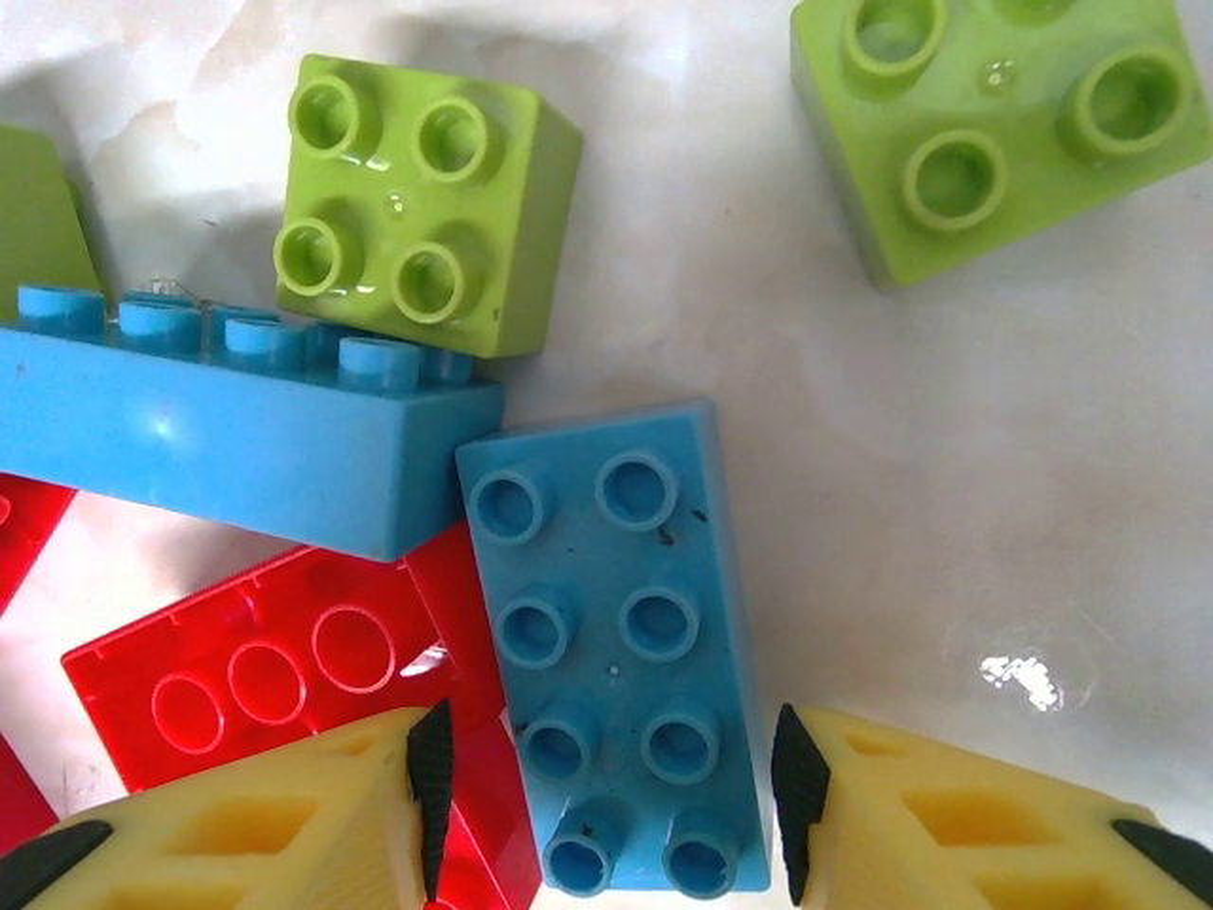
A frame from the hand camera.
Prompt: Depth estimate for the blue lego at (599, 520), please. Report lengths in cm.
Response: ~9.1 centimeters

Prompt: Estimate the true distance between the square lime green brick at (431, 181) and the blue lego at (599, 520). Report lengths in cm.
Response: ~4.6 centimeters

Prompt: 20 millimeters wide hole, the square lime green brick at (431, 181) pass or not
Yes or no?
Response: No

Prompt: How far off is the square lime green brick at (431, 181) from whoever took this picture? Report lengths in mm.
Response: ~89 millimeters

